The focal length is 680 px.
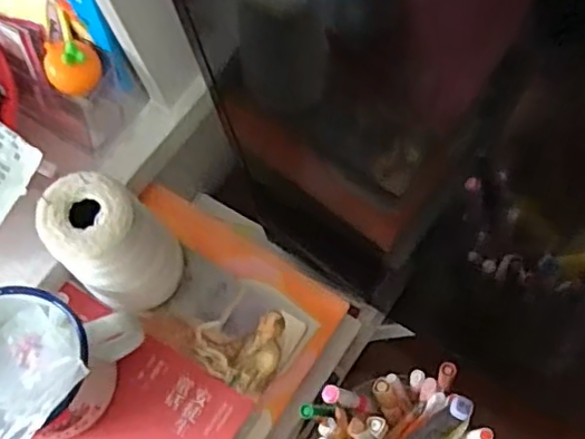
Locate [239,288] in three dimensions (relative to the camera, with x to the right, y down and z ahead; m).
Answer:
(-0.036, 0.049, 0.487)

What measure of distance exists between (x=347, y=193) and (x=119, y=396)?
21.5 cm

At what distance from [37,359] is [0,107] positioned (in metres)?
0.16

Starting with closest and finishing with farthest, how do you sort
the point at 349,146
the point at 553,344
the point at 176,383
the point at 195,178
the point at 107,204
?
the point at 107,204, the point at 176,383, the point at 349,146, the point at 553,344, the point at 195,178

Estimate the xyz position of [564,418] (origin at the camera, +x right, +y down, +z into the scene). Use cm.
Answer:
(24.3, 17.8, 57.2)

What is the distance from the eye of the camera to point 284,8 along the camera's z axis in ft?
1.45

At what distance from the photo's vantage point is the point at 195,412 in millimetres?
458

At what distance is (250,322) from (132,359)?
0.08 m

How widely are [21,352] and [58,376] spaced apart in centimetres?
4.0

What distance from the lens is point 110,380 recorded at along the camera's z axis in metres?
0.46

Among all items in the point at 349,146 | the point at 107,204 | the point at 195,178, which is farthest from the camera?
the point at 195,178

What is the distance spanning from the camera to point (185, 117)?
1.666 ft

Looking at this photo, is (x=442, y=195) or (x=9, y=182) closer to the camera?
(x=9, y=182)

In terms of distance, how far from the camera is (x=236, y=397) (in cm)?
46.0

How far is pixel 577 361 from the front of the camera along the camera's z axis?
58.1 centimetres

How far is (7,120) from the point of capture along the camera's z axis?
0.46 metres

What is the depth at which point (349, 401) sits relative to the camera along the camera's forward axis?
0.45m

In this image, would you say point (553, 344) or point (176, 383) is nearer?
point (176, 383)

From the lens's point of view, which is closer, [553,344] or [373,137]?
[373,137]

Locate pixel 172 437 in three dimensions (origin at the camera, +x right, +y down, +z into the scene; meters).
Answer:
(-0.079, 0.146, 0.457)

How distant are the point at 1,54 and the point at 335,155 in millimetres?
229

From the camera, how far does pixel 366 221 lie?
51.2cm

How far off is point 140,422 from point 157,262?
0.361 feet
